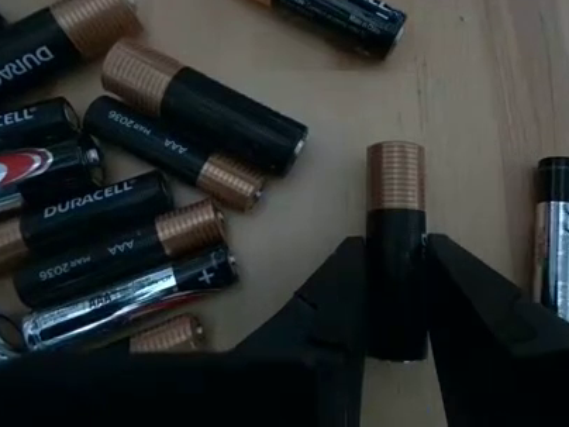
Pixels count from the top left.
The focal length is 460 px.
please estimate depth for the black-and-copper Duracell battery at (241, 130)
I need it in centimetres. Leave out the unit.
10.5
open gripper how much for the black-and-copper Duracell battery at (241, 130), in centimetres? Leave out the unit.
1.4
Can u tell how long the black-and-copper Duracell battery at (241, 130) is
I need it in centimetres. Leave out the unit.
4.9
